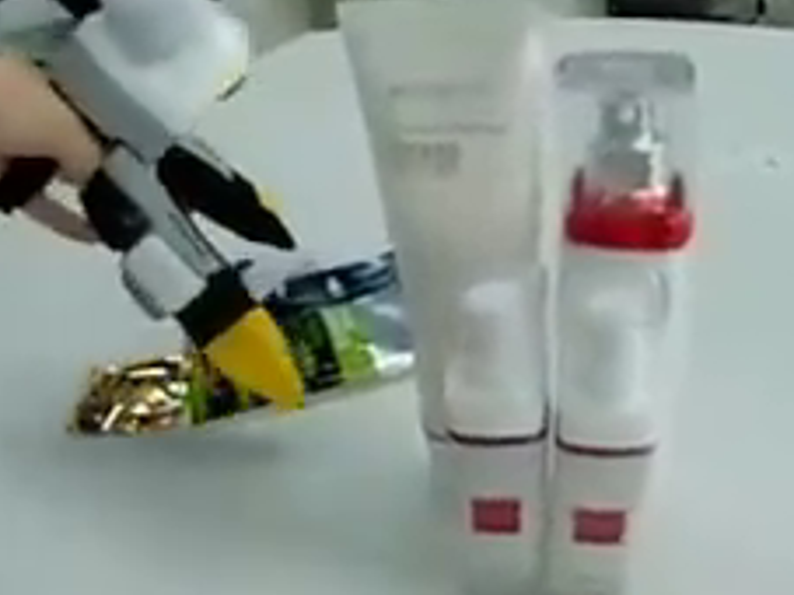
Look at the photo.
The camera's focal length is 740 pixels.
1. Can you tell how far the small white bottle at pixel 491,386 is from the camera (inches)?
7 in.
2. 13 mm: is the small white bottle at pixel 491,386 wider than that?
Yes.
